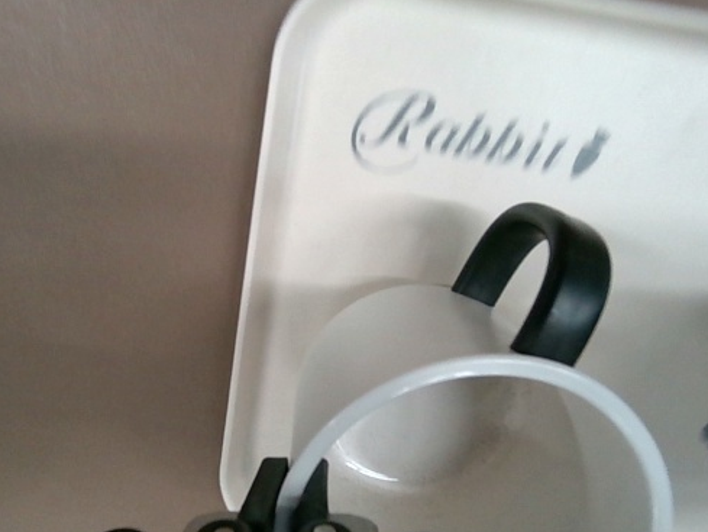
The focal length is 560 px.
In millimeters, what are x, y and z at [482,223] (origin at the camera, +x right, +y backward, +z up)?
(46, -205, 15)

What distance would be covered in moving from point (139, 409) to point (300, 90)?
139 millimetres

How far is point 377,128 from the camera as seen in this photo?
0.196m

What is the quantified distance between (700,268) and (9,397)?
27.4cm

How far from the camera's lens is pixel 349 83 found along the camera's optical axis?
191 millimetres

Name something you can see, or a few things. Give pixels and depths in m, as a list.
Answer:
- cup (481, 483): 0.194 m

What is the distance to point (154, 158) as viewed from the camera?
199 millimetres

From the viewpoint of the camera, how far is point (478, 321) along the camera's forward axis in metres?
0.152

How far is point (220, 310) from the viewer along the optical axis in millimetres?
213

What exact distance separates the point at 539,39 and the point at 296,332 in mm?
131

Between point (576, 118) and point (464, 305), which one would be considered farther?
point (576, 118)

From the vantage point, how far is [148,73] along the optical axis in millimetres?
193

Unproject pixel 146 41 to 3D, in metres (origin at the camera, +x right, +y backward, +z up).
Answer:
(-0.070, -0.191, 0.076)

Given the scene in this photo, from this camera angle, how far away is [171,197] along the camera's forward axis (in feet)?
0.665

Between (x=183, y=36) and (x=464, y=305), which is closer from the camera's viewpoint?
(x=464, y=305)

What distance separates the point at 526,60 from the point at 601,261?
0.093m

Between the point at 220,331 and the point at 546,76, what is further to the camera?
the point at 220,331

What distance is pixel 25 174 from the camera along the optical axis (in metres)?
0.200
